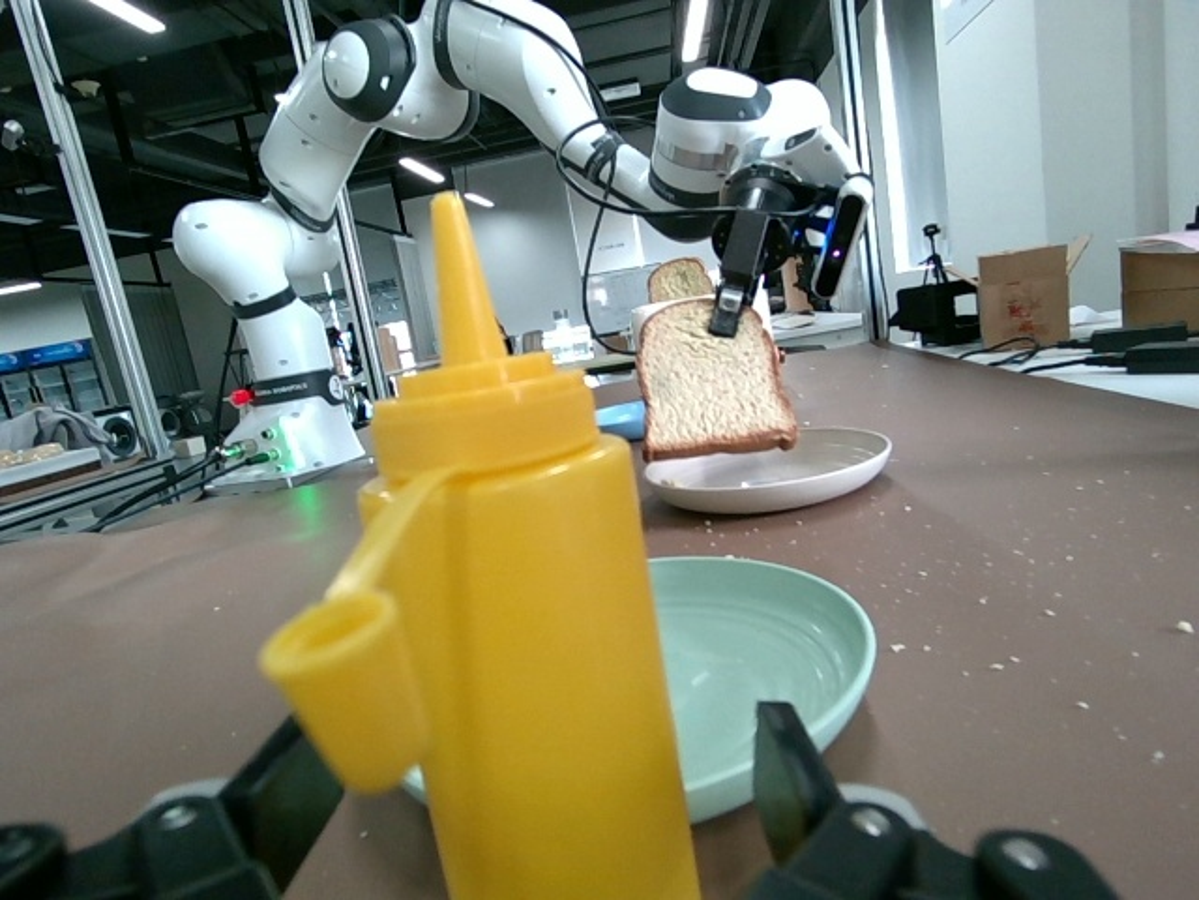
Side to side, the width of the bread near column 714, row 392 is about 111 mm.
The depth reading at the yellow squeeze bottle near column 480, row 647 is 109 mm.
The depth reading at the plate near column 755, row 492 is 499 mm.
